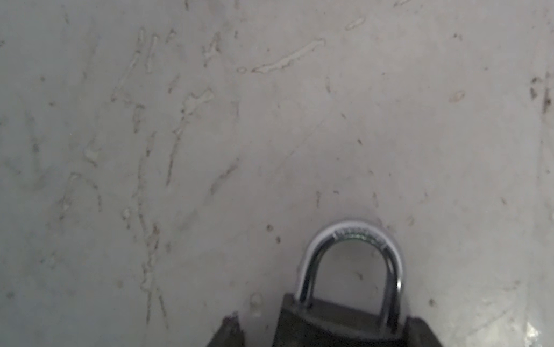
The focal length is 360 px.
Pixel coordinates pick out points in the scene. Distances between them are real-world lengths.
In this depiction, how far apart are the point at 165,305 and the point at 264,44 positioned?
0.071 m

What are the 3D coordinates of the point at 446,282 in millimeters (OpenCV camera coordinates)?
(46, 27, 95)

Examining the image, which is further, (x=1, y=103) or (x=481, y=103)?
(x=1, y=103)

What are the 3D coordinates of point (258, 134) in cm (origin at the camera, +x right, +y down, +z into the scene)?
(-0.4, -1.0, 9.9)

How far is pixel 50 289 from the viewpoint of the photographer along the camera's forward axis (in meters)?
0.113

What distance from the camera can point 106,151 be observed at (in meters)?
0.106

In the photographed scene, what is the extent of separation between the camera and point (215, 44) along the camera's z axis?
0.099m

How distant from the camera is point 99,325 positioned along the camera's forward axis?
11.2 cm

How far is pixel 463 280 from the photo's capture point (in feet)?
0.309

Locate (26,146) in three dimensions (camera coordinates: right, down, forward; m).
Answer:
(-0.068, -0.008, 0.110)

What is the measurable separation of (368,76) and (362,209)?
1.31 inches

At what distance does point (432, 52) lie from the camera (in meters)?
0.090

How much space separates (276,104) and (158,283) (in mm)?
56

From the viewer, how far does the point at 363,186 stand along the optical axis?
0.315 feet

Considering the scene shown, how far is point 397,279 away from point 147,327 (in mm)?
69

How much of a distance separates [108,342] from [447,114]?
10.9 centimetres

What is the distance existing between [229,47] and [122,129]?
3.6cm

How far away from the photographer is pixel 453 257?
0.094 meters

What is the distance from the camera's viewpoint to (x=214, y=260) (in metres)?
0.105
